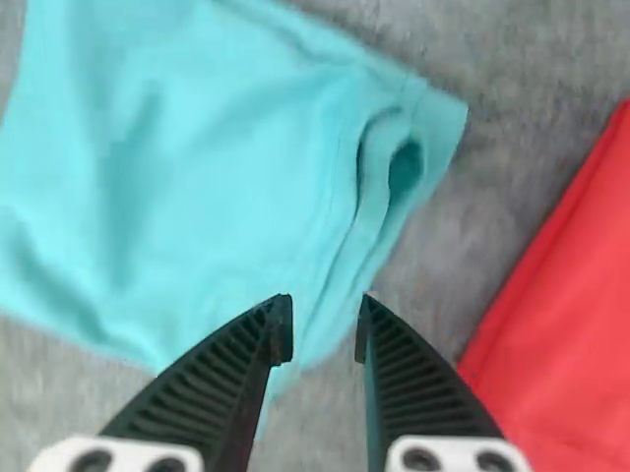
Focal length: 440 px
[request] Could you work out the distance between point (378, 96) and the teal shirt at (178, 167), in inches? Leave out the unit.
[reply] 3.6
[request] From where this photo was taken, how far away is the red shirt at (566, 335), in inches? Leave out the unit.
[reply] 7.7
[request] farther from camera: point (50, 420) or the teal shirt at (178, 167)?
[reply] point (50, 420)
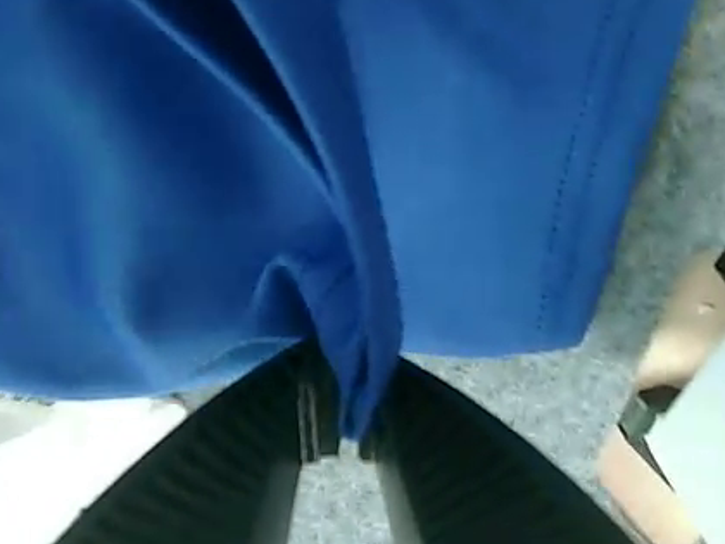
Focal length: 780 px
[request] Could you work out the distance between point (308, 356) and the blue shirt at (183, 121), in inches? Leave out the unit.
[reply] 2.1
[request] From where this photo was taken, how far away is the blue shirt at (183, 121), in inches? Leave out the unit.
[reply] 5.9
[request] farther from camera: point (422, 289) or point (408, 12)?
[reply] point (422, 289)
